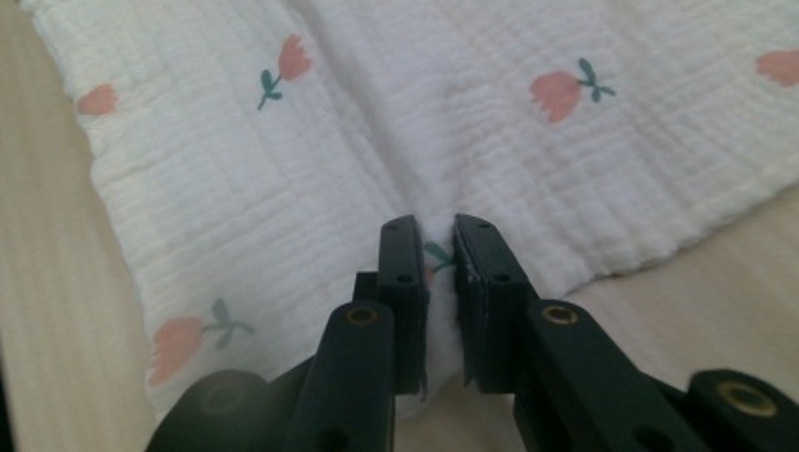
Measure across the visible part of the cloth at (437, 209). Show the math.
Physical size ≈ 19.2 cm
Edges: (108, 209), (745, 209)
Size in pixels = 745 - 108 = 637 px
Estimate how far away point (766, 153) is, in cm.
12.0
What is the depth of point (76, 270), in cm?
14.0
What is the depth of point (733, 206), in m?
0.113
